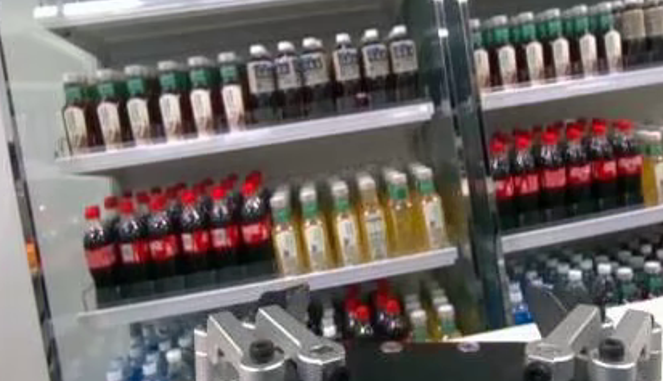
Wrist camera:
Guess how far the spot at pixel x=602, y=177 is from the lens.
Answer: Somewhere near 130.2 cm.
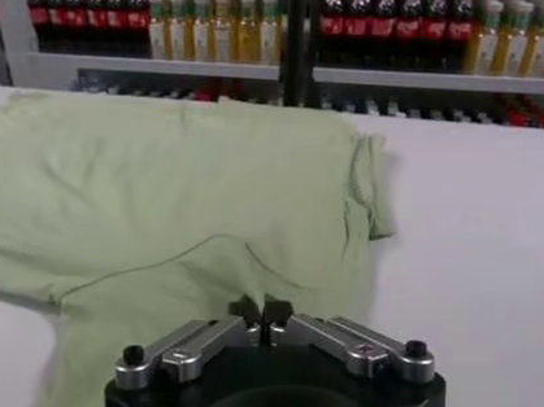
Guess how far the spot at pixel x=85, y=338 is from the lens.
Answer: Somewhere near 26.0 cm.
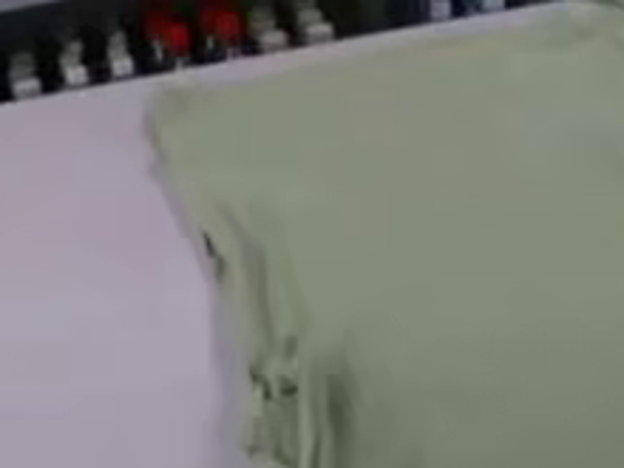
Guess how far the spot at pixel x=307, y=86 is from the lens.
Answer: Somewhere near 57.3 cm.
